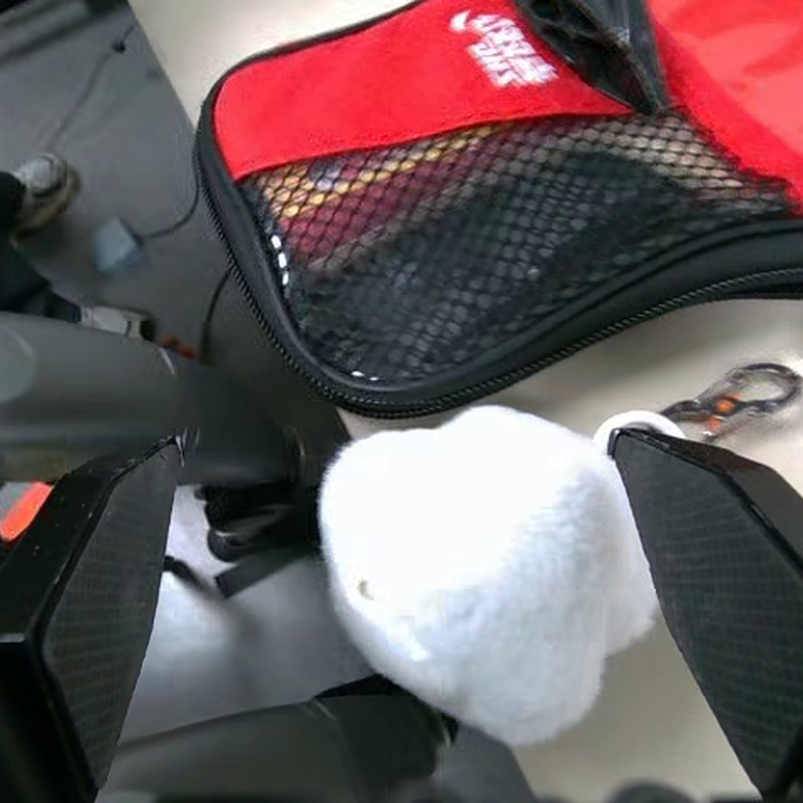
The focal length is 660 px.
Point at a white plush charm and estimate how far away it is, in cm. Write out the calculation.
Pixel: (485, 552)
Endpoints: (448, 424), (532, 741)
Apparent size = √((532 − 448)² + (741 − 424)²) = 328 px
True size ≈ 5.8 cm
Distance from the camera = focal length × true size ÷ apparent size = 660 × 5.8 ÷ 328 = 11.7 cm
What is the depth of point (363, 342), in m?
0.156
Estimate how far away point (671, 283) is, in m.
0.150
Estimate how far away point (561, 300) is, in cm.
15.1
